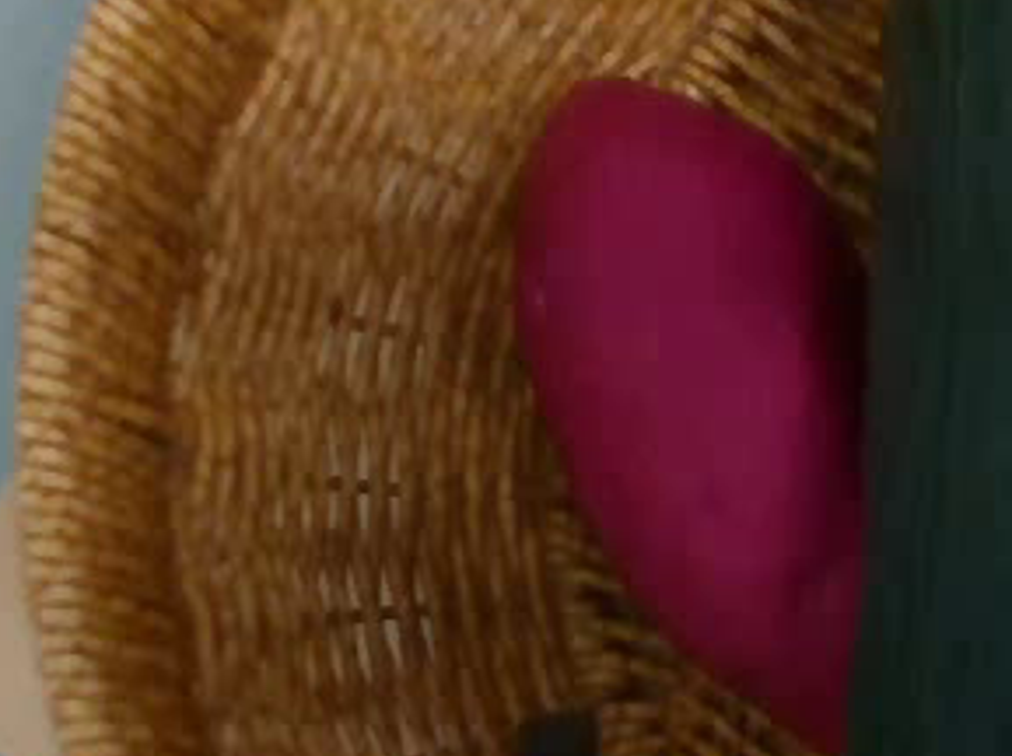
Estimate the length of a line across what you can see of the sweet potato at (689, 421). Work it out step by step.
Physical span ≈ 7.1 cm
Edges: (689, 99), (689, 652)
Span in the image = 652 - 99 = 553 px
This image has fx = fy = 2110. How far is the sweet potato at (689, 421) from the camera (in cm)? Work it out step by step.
Distance from the camera = focal length * physical span / span in the image = 2110 * 7.1 / 553 = 27.1 cm
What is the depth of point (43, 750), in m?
0.327
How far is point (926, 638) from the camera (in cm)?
22.1
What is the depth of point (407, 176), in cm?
29.7
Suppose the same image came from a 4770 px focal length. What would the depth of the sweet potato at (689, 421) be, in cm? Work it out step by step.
Distance from the camera = focal length * physical span / span in the image = 4770 * 7.1 / 553 = 61.2 cm
